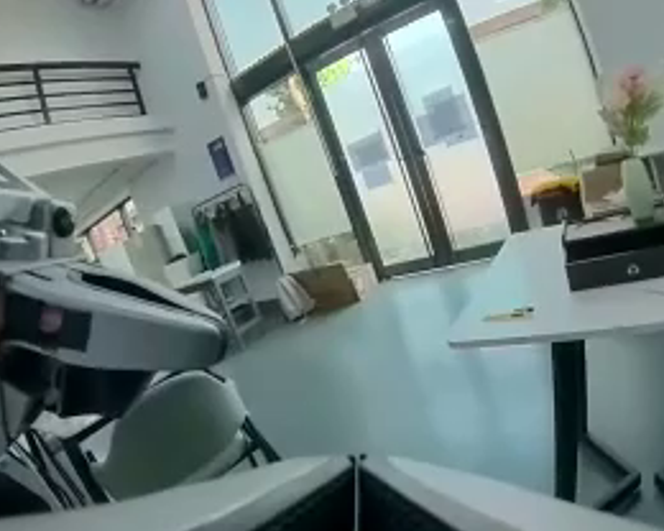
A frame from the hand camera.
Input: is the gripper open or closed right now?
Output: closed, the jaws are touching
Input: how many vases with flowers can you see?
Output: There is one vase with flowers.
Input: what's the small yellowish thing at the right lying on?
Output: the white table
Input: Guess how far the box at (634, 254) is from the lens. [metres] No need to be exact.
Output: 0.6 m.
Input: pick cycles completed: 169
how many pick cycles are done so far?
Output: 169 pick cycles
